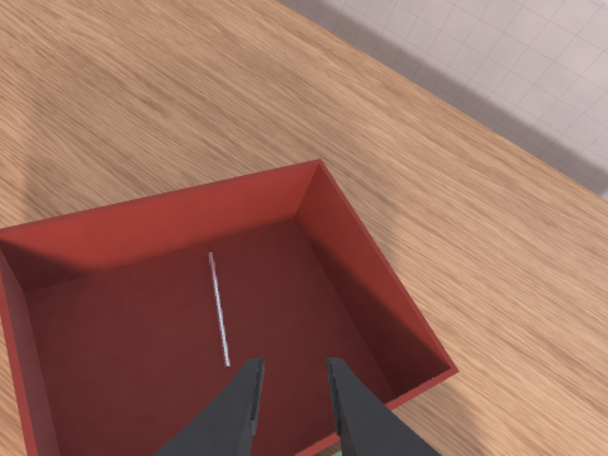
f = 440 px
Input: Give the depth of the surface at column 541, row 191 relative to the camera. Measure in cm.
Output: about 45.0 cm
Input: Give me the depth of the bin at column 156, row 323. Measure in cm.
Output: about 26.2 cm
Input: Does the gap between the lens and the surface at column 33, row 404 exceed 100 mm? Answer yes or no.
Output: yes
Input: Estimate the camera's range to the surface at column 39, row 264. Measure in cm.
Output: about 23.4 cm
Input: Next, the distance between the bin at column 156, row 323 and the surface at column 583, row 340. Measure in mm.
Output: about 325 mm
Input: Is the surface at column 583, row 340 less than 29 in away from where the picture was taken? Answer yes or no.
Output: yes
